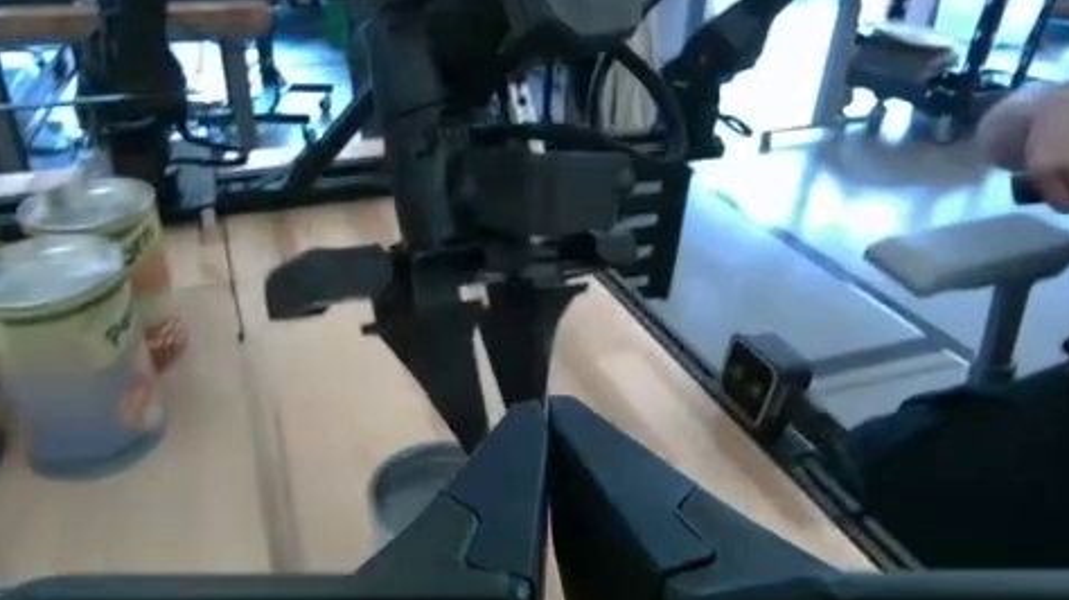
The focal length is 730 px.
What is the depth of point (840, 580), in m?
0.036
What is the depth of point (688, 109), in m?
0.849
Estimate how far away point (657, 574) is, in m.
0.060
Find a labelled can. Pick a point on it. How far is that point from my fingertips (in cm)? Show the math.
Where the fingertips would meet: at (541, 431), depth: about 11.0 cm
Labelled can: at (43, 292), depth: about 31.3 cm
Forward = object depth - fingertip depth = 31.3 - 11.0 = 20.3 cm
Right of the fingertips: about -19.5 cm
Down from the fingertips: about -2.4 cm
Distance = sqrt(forward^2 + right^2 + down^2) = sqrt(20.3^2 + (-19.5)^2 + (-2.4)^2) = 28.3 cm
